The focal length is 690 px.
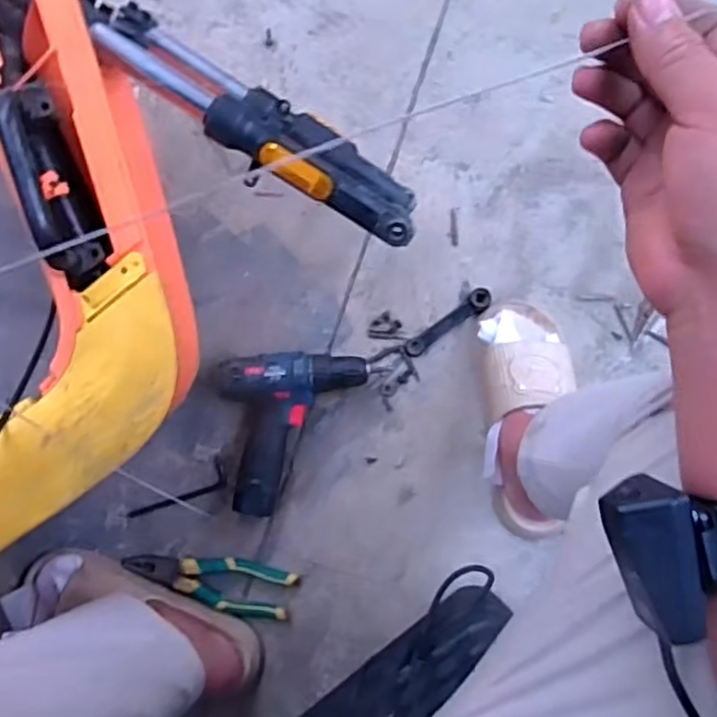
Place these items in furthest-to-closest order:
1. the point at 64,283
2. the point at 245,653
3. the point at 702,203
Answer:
the point at 245,653, the point at 64,283, the point at 702,203

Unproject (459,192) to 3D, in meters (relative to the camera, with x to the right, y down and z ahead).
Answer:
(0.136, -0.224, 0.929)

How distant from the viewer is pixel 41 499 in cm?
60.6

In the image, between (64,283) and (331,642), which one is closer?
(64,283)

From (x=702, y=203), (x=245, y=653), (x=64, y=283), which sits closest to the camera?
(x=702, y=203)

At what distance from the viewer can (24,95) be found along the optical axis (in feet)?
1.92

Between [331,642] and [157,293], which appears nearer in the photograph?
[157,293]

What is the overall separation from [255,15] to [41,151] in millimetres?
475

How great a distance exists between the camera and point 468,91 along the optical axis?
0.94 m

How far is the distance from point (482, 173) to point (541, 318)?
214 millimetres

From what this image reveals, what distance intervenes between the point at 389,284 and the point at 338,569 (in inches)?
14.59

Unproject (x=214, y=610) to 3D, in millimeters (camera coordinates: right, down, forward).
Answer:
(-176, 308, 842)

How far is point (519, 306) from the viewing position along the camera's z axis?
2.900ft

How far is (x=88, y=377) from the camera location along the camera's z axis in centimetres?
58.9

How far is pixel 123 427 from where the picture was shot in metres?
0.61

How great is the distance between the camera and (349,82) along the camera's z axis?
94.8cm

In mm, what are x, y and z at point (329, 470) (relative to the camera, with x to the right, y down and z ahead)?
(-37, 143, 880)

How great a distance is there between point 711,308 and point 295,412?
630 mm

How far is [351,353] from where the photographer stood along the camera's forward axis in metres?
0.90

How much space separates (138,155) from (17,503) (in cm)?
42.7

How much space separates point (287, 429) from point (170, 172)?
372 mm

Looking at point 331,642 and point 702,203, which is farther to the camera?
point 331,642

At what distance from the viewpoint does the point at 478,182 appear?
36.60 inches
